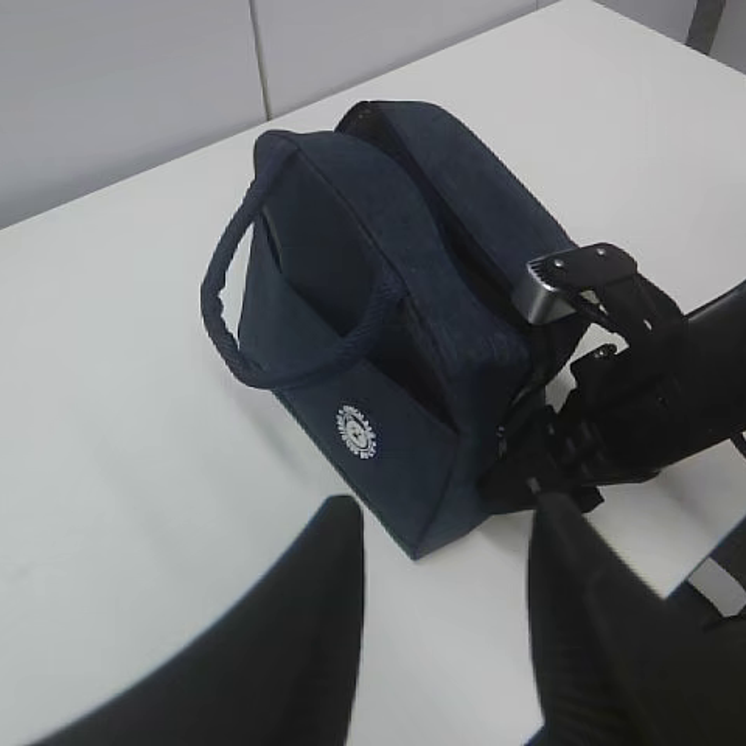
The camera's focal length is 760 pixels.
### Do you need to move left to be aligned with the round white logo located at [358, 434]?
yes

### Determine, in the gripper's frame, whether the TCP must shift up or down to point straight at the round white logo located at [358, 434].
down

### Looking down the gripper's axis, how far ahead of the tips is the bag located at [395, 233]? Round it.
26 centimetres

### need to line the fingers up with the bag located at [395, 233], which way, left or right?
left

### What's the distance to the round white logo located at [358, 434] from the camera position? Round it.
44 centimetres

